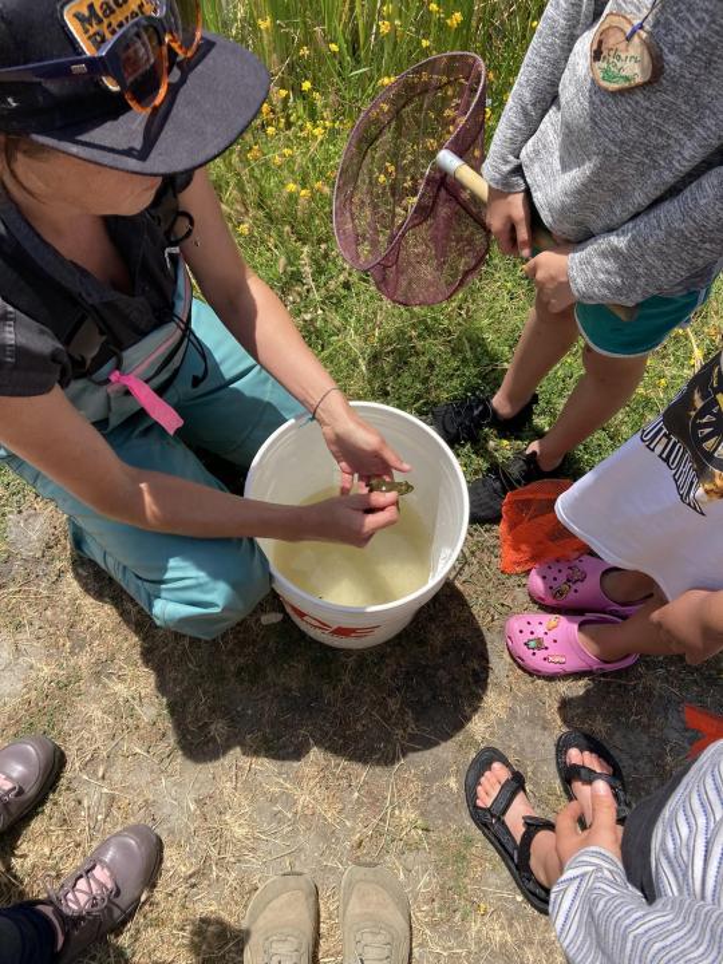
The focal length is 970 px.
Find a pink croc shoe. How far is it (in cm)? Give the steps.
Position in the image: (556, 644)
Opposite edges: (508, 635), (636, 660)
Size in pixels = sqrt((636 - 508)**2 + (660 - 635)**2) = 130 px
Real size ~ 19.6 cm
Depth = focal length * real size / size in pixels = 970 * 19.6 / 130 = 146.2 cm
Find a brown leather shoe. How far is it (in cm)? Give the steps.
Position in the image: (105, 888)
Opposite edges: (56, 960), (153, 830)
Size in pixels = sqrt((153 - 56)**2 + (960 - 830)**2) = 162 px
Real size ~ 22.1 cm
Depth = focal length * real size / size in pixels = 970 * 22.1 / 162 = 132.3 cm
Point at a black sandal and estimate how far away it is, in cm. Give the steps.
Position in the image: (501, 829)
Opposite edges: (478, 753), (544, 913)
Size in pixels = sqrt((544 - 478)**2 + (913 - 753)**2) = 173 px
Real size ~ 24.4 cm
Depth = focal length * real size / size in pixels = 970 * 24.4 / 173 = 136.8 cm
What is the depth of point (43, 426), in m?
1.047
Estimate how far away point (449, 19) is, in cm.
173.6
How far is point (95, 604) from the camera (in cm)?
150.4
